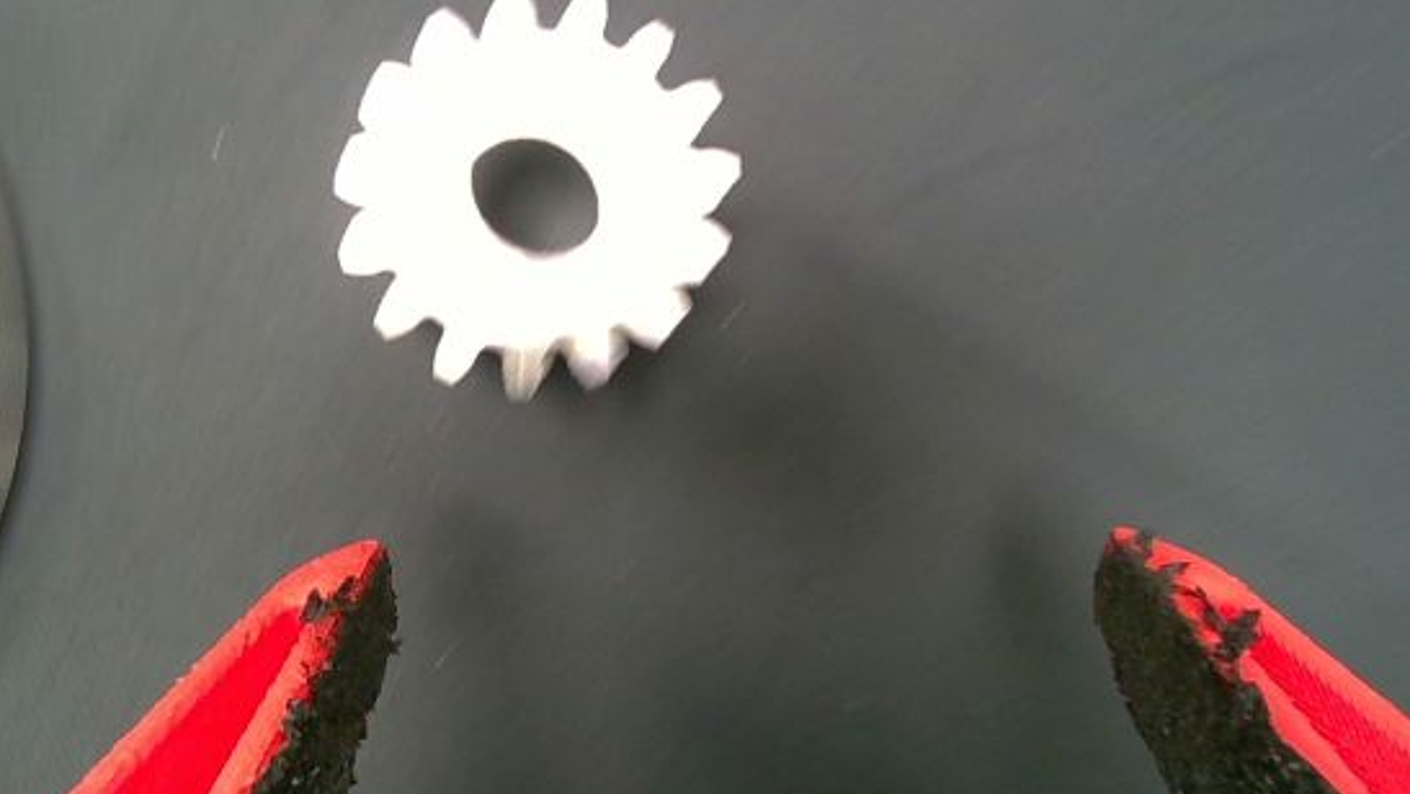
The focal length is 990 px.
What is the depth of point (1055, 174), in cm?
12.9
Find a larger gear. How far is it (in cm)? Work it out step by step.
Pixel: (527, 81)
Edge pixels: (368, 85), (686, 287)
Apparent size = sqrt((686 - 368)^2 + (287 - 85)^2) = 377 px
Real size: about 4.2 cm
Distance = focal length * real size / apparent size = 990 * 4.2 / 377 = 11.0 cm
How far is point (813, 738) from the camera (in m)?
0.128
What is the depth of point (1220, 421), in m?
0.133
